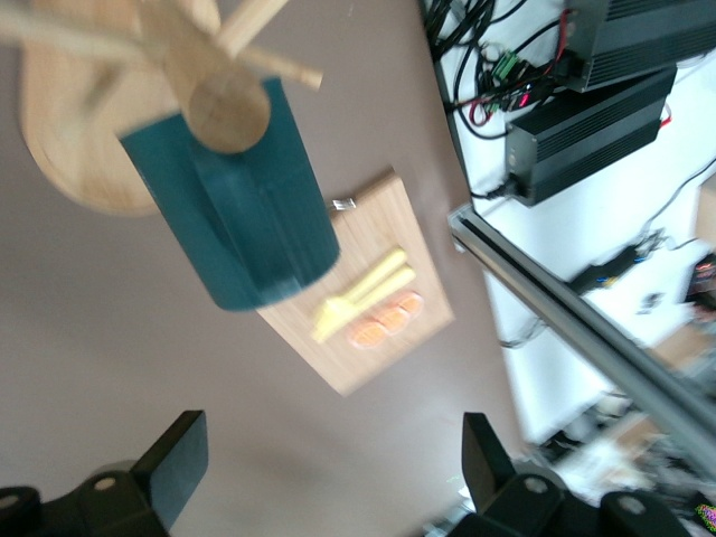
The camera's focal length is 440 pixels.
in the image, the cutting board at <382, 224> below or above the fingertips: above
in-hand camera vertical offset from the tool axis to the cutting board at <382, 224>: up: 90 mm
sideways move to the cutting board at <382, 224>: right: 36 mm
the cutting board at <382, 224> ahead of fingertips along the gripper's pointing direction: 399 mm
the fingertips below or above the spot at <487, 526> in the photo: above
